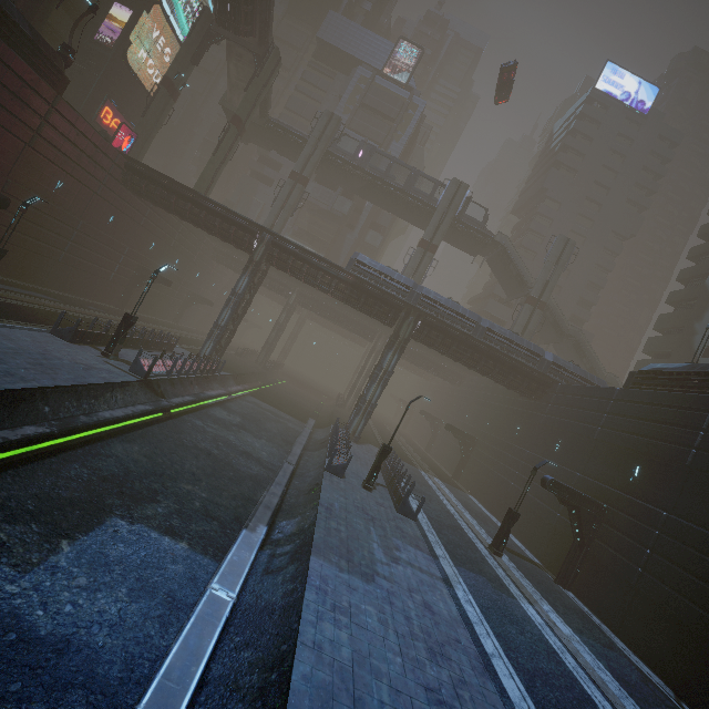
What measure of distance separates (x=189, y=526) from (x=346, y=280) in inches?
865

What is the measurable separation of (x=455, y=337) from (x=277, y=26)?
74.9 m

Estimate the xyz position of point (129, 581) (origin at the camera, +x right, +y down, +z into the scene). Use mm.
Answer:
(-4812, 4835, 7566)

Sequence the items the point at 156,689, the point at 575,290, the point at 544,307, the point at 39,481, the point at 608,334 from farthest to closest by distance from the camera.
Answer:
the point at 608,334 → the point at 575,290 → the point at 544,307 → the point at 39,481 → the point at 156,689

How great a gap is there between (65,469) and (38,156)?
2337cm

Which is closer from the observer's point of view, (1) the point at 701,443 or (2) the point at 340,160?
(1) the point at 701,443

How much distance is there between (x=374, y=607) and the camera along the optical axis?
9.01 m

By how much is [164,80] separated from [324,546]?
4332 cm

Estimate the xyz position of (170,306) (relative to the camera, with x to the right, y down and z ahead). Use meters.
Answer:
(-23.84, -6.23, 45.81)

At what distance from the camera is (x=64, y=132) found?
75.7 ft

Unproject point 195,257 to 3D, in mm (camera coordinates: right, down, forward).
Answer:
(-20446, -12467, 45594)

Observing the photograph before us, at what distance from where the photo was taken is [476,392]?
142 feet

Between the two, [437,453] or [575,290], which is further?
[575,290]

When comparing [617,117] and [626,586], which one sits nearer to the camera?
[626,586]

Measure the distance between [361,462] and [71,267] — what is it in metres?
28.0

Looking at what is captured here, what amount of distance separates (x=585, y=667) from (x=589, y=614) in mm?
6963

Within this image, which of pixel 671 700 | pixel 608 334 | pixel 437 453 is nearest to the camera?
pixel 671 700

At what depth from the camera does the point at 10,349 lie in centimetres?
1316

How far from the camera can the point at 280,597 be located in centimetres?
860

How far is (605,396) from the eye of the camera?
76.1 ft

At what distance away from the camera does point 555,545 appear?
21.4 meters

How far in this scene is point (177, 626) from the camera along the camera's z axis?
280 inches

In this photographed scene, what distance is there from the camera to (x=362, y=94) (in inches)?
2152
